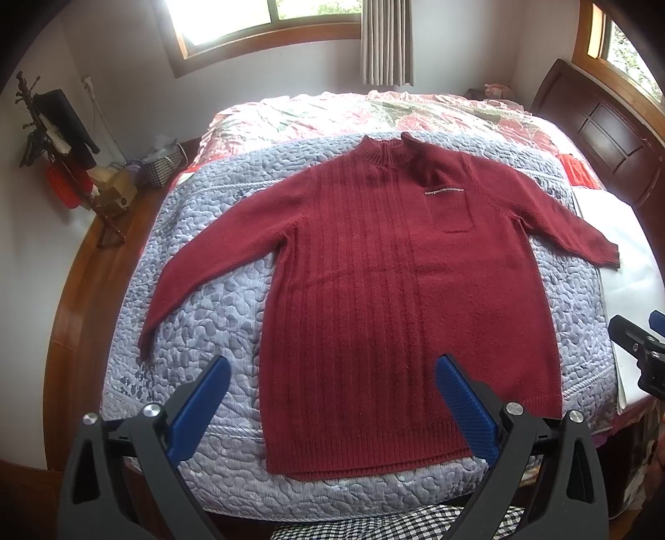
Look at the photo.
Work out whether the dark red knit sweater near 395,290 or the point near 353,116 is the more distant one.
The point near 353,116.
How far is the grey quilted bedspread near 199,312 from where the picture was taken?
0.363 m.
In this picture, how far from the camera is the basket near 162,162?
1.618 m.
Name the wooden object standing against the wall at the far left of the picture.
It is a coat rack with dark and red items hanging on it.
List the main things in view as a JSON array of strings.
["dark red sweater", "grey quilted bedspread", "floral bedding", "bed", "wooden headboard", "windows", "curtain", "coat rack", "basket", "robot grippers"]
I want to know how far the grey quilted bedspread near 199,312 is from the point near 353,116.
1.105 m.
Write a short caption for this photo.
A dark red knit sweater lies spread out on a quilted bed in front of a robot's grippers.
